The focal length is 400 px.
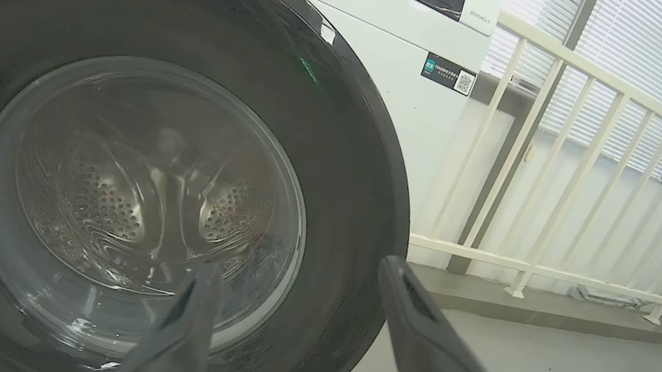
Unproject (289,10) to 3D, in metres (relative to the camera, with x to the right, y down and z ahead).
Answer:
(-0.031, -0.132, 0.315)

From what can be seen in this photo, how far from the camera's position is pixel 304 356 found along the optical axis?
1.390 feet

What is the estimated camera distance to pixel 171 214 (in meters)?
0.44

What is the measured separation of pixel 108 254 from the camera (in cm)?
44.1

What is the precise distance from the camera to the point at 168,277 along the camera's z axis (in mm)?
463

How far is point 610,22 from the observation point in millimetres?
1754

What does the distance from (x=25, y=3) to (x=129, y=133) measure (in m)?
0.14

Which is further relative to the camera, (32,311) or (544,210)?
(544,210)

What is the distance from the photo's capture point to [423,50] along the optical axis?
1.435ft

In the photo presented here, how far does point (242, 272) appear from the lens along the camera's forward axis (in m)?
0.46

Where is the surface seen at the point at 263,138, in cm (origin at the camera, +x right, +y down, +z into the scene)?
(-6.5, -4.5, 39.0)

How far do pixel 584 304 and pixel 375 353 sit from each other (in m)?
1.56

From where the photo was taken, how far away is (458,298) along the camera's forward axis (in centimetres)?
164.6

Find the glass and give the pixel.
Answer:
(117, 184)

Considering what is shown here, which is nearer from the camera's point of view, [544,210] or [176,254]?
[176,254]

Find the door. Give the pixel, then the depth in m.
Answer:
[296, 271], 0.418 m

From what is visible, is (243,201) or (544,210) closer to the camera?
(243,201)

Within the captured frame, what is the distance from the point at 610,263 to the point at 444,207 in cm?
114.1

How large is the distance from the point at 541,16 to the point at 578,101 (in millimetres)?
378
